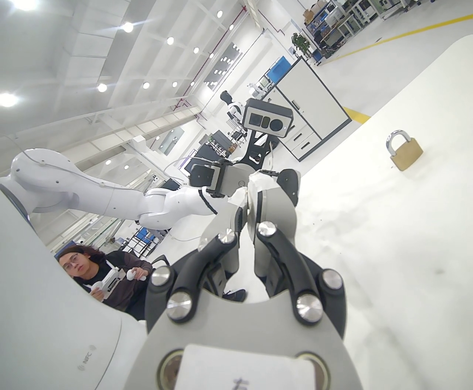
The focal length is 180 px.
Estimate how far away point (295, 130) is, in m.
2.342
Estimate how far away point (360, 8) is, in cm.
420.8
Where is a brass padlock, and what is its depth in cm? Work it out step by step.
Location: (408, 153)
Endpoints: (390, 157), (414, 139)
Apparent size = sqrt((414 - 390)**2 + (157 - 139)**2) = 30 px
Actual size ~ 4.4 cm
Distance = focal length * actual size / apparent size = 180 * 4.4 / 30 = 26.4 cm
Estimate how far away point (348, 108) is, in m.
2.402
